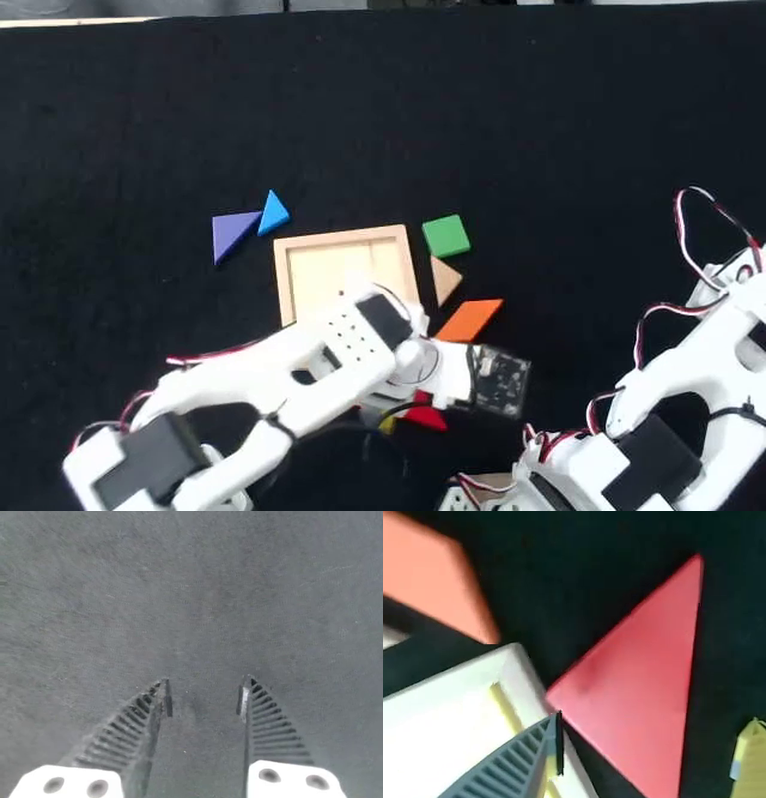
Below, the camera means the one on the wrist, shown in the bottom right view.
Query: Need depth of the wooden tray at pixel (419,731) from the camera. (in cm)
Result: 15.9 cm.
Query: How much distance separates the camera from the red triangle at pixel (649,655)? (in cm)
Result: 13.4 cm.
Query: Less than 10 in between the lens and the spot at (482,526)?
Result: Yes.
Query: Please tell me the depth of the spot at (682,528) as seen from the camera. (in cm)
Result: 12.1 cm.
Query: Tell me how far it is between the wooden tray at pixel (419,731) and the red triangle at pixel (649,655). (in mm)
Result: 97 mm.
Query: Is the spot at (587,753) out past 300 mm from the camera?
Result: No.
